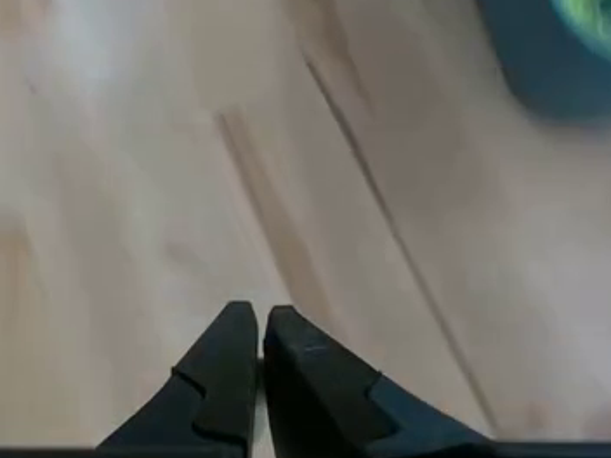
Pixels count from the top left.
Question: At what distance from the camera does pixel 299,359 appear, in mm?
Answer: 81

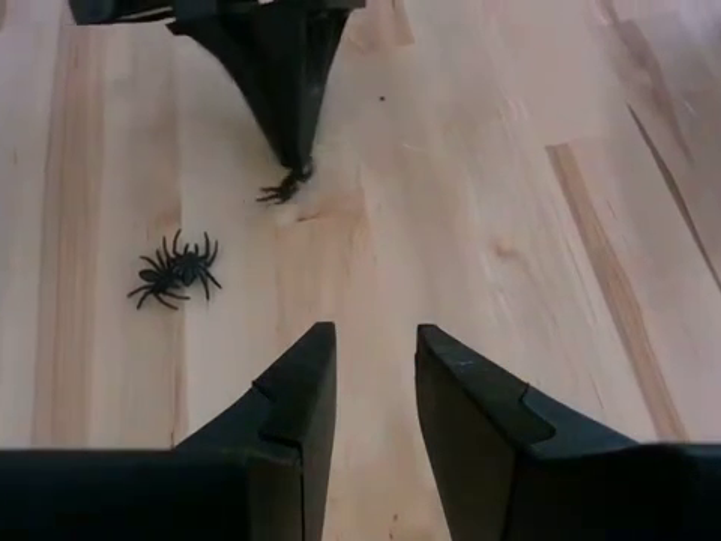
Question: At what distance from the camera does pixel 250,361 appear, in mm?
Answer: 205

